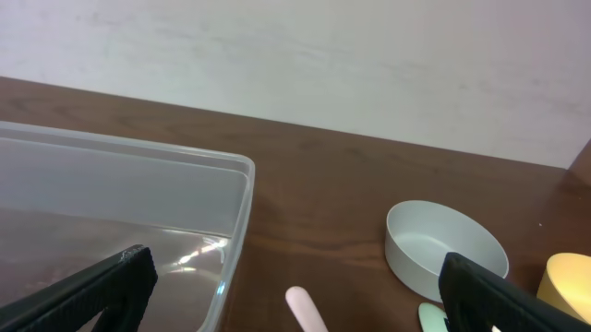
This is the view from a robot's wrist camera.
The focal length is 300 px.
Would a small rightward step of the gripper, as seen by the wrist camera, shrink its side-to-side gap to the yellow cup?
yes

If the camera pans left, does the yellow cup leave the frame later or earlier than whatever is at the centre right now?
earlier

